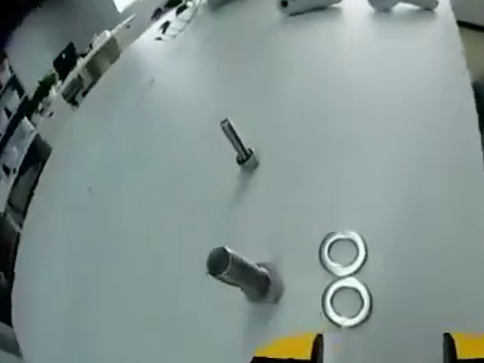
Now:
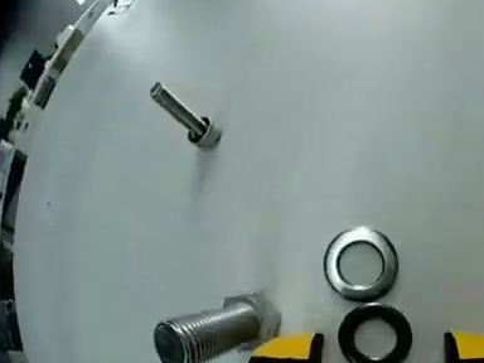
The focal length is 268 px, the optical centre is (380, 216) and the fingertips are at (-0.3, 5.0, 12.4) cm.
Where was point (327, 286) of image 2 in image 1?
[319, 265]
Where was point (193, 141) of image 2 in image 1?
[239, 163]
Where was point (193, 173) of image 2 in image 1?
[233, 187]
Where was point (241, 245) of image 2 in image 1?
[264, 235]
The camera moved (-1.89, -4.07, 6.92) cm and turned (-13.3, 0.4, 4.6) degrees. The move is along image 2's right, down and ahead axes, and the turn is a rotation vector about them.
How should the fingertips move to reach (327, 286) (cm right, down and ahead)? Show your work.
Same point in image 1: (319, 265)
Lens distortion: small
With the camera's turn undone = (319, 265) rotated by (13.3, -0.4, -4.6) degrees = (320, 207)
Disparity in y = 207 - 286 = -79 px
Pixels from centre = 207 - 216 = -9 px
Depth = (focal length × move down - pixels from centre × move ahead) / disparity = (268 × (-4.07) - (-9) × 6.92) / (-79) = (-1090.76 - (-62.28)) / (-79) = -1028.48 / (-79) = 13.0 cm
Right of the camera ≈ -2.7 cm
Down from the camera ≈ 3.5 cm
Offset = (right, down, depth) - fingertips = (-2.7, 3.5, 13.0) - (-0.3, 5.0, 12.4) = (-2.4, -1.5, 0.6) cm
Between the fingers? maybe
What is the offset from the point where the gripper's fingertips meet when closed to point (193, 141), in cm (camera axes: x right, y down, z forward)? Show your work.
Same point in image 1: (239, 163)
Lens distortion: too large to triangulate
Depth ≈ 13.3 cm
Right of the camera ≈ -11.7 cm
Down from the camera ≈ -4.7 cm
Offset = (right, down, depth) - fingertips = (-11.7, -4.7, 13.3) - (-0.3, 5.0, 12.4) = (-11.4, -9.7, 0.9) cm
Between the fingers? no
